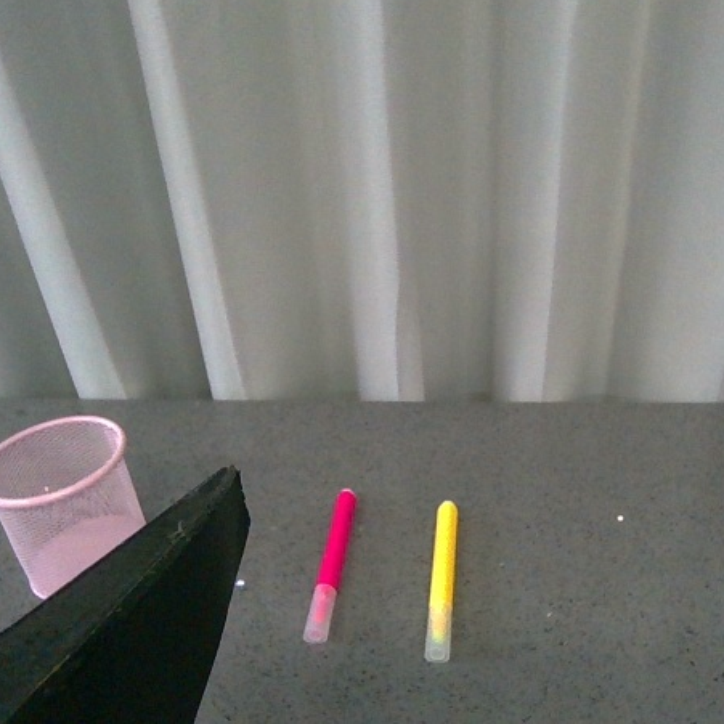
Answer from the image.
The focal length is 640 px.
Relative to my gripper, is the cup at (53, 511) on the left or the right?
Left.
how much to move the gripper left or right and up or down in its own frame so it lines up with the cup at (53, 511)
Left 9.9 in, then down 8.4 in.
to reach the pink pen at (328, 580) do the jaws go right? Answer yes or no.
No.
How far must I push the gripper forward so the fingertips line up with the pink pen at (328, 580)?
Roughly 8.9 in.
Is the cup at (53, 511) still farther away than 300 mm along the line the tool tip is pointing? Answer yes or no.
No.
